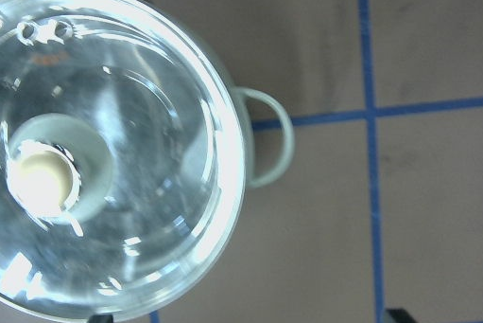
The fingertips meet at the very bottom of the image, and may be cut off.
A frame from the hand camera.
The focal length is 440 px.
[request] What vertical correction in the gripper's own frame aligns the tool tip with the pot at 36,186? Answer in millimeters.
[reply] 30 up
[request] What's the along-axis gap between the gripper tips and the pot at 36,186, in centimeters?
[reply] 12
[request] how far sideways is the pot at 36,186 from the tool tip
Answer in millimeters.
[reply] 124 to the left
